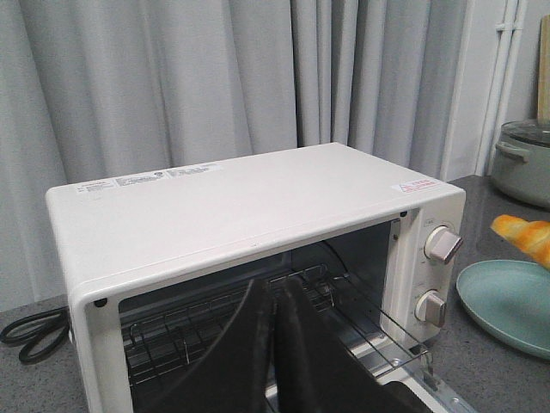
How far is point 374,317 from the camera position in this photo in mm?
462

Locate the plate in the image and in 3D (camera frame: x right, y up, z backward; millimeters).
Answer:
[508, 306], at (296, -149, -545)

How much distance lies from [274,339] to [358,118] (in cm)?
73.3

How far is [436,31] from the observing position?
2.715ft

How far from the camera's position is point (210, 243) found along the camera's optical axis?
1.011 ft

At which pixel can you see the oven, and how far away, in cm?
[233,215], 35.4 cm

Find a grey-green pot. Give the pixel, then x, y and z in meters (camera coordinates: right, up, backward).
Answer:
(523, 169), at (0.497, 0.040, -0.857)

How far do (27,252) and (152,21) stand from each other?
0.347m

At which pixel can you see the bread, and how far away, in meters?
(523, 238), 0.430 meters

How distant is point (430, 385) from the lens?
403 millimetres

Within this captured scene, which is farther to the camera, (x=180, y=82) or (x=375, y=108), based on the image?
(x=375, y=108)

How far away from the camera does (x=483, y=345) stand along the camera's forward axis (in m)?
0.492

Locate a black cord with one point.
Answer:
(31, 335)

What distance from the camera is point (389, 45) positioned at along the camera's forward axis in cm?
78.4

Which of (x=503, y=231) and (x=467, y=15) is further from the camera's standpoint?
(x=467, y=15)

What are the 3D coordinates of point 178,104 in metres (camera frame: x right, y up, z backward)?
(-0.143, 0.124, -0.623)

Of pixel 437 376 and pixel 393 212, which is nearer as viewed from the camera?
pixel 393 212

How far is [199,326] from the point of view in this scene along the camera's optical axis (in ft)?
1.626

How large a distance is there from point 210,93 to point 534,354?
0.524 m

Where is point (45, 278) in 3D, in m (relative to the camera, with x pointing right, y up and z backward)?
(-0.310, -0.120, -0.575)

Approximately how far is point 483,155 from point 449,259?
718 millimetres

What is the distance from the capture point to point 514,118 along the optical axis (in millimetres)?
1037
